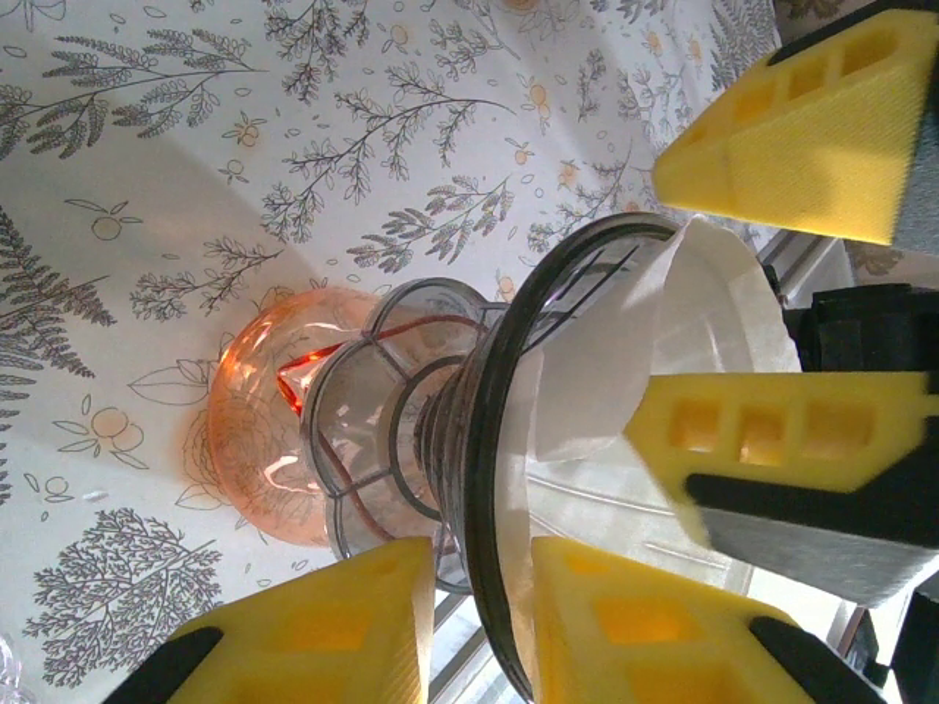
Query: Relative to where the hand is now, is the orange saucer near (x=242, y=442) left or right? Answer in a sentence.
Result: For alignment with the orange saucer near (x=242, y=442), the direction of travel is left.
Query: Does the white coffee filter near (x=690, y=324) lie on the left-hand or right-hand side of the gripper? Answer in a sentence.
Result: In this image, the white coffee filter near (x=690, y=324) sits on the gripper's right.
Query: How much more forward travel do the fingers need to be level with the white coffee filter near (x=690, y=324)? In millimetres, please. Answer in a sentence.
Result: The white coffee filter near (x=690, y=324) lies ahead of the gripper tips, along the gripper axis, by 59 mm.
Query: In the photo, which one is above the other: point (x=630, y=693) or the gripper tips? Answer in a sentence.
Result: In the photo, the gripper tips are above point (x=630, y=693).
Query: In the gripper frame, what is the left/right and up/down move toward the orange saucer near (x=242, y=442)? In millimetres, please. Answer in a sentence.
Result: To line the gripper up with the orange saucer near (x=242, y=442) in its own frame, it should move 93 mm left and 57 mm down.
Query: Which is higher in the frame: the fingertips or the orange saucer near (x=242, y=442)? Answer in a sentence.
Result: In the frame, the orange saucer near (x=242, y=442) appears higher than the fingertips.
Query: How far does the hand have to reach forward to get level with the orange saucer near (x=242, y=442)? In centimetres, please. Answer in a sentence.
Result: The remaining forward travel before the fingers are even with the orange saucer near (x=242, y=442) is 11.6 cm.
